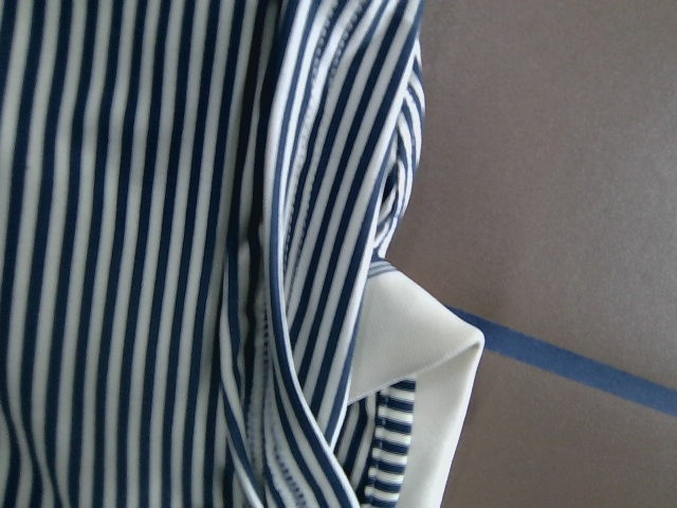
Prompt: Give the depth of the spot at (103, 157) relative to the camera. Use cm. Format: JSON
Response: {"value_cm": 13}

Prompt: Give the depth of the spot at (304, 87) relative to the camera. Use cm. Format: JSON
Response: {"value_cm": 13}

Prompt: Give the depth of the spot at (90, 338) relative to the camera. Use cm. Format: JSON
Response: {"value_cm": 13}

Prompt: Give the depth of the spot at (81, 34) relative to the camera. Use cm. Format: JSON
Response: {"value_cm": 13}

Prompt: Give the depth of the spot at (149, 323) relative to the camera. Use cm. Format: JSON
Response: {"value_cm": 14}

